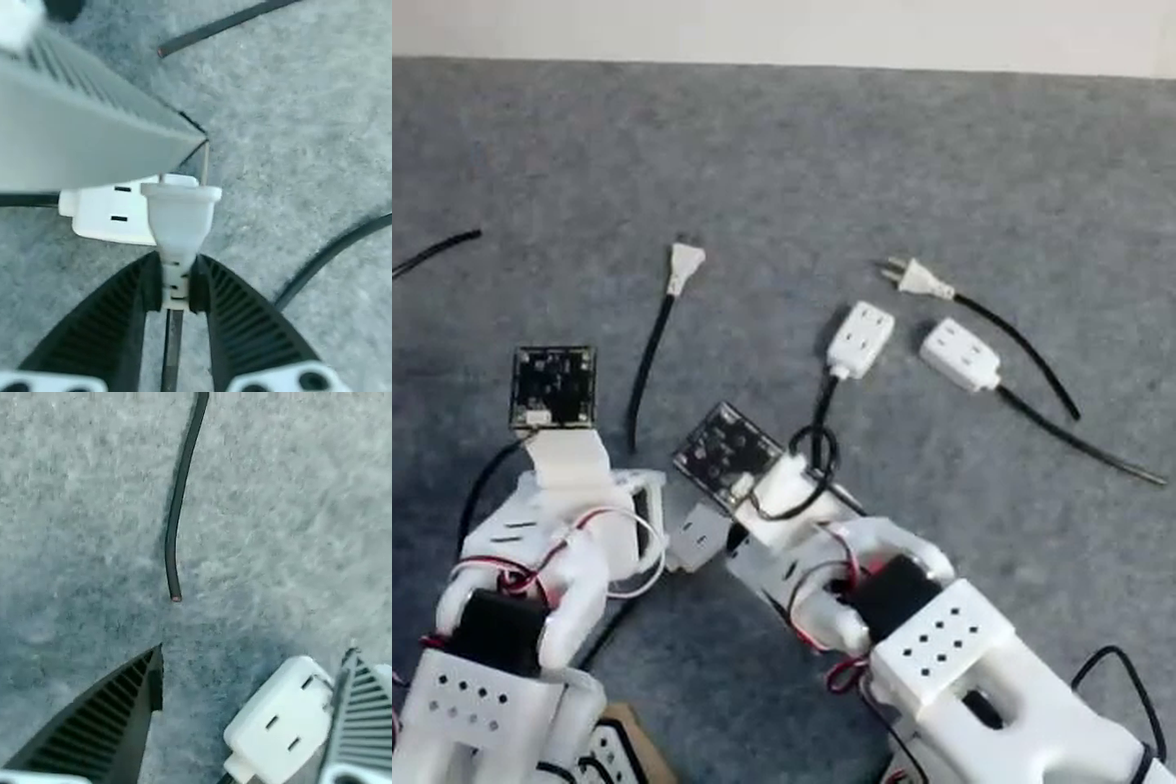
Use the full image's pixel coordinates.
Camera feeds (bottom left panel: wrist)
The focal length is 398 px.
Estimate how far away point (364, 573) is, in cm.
19.6
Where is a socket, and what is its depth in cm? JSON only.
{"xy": [279, 732], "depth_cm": 17.1}
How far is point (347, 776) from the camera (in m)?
0.074
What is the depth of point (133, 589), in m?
0.234
